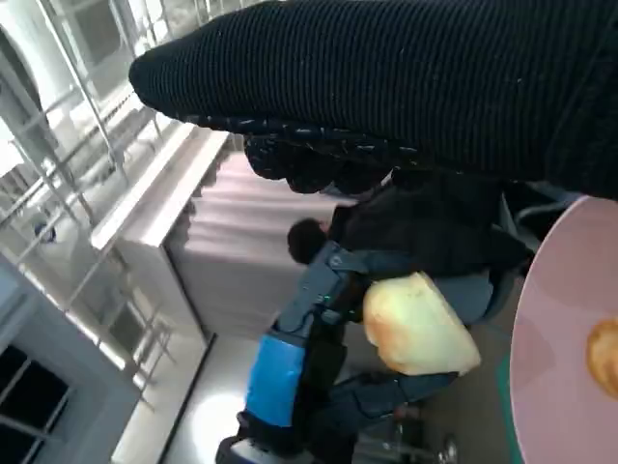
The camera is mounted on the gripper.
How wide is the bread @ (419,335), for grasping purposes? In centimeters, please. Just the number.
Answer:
4.3
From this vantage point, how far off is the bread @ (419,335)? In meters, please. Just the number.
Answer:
0.179
